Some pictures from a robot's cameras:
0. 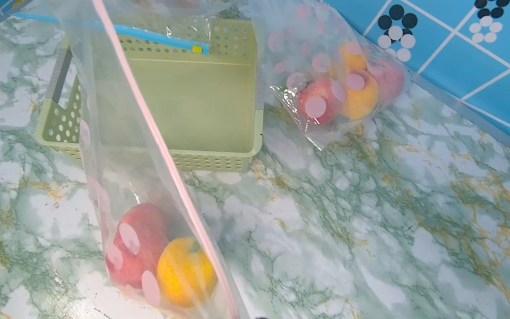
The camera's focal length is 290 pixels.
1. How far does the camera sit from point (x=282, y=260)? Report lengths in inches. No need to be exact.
16 inches
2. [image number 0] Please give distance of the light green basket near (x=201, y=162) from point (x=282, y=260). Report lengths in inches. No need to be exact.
7 inches
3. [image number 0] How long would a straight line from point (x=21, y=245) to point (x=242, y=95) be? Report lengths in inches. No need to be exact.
16 inches
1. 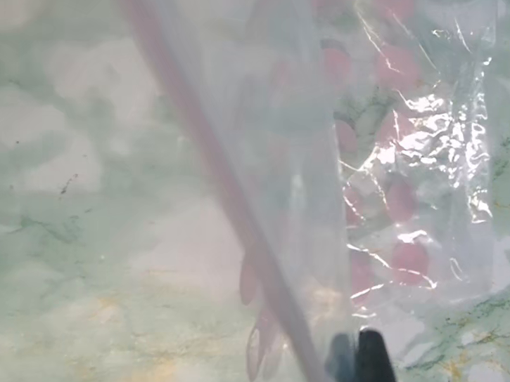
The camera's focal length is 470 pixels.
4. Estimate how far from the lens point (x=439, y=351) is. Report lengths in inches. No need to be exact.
13 inches
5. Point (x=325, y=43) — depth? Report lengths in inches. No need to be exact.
11 inches
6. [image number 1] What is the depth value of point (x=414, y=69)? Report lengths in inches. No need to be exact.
11 inches
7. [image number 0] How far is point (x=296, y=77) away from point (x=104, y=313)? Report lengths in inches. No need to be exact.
16 inches
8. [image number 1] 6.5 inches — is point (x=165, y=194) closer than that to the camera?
no
